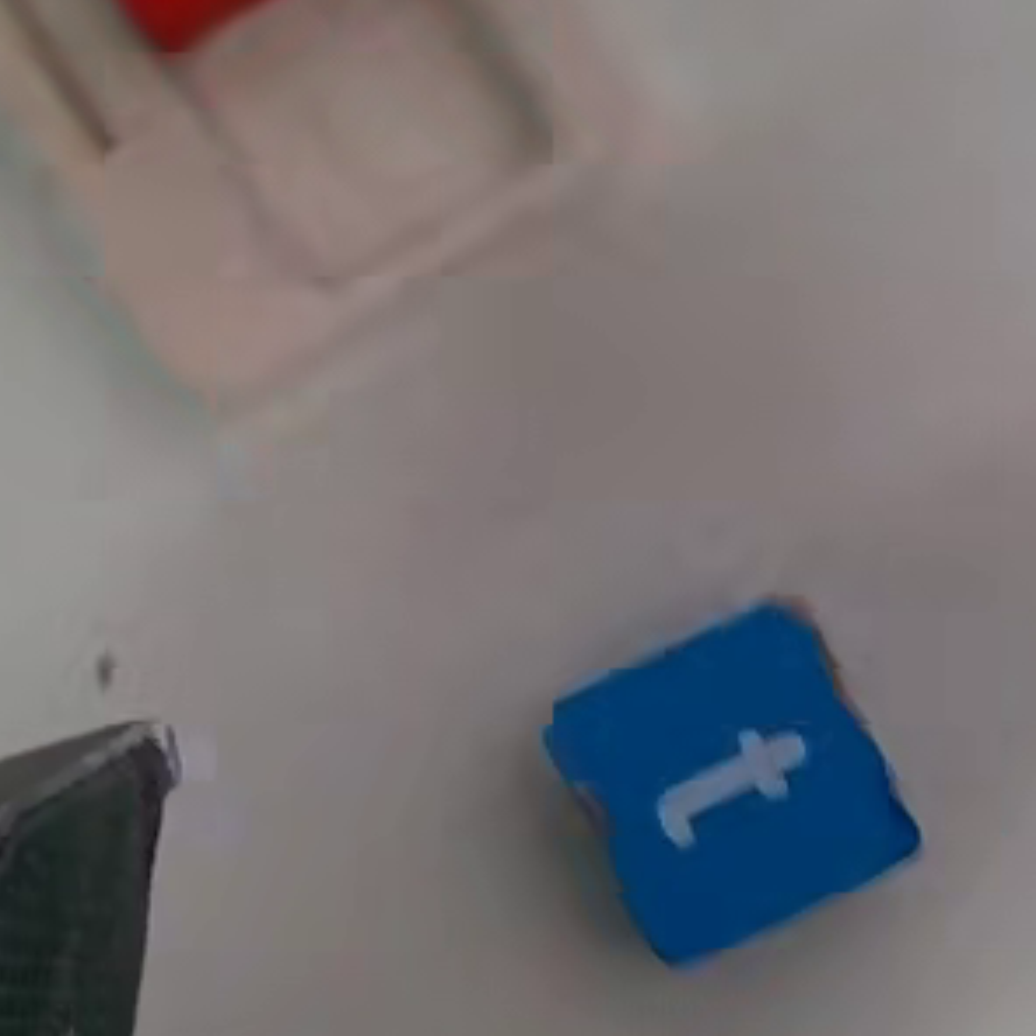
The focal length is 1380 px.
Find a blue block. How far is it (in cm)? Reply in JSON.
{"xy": [736, 782], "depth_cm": 13.8}
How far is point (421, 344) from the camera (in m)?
0.155
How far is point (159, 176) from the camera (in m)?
0.156
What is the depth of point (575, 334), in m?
0.154
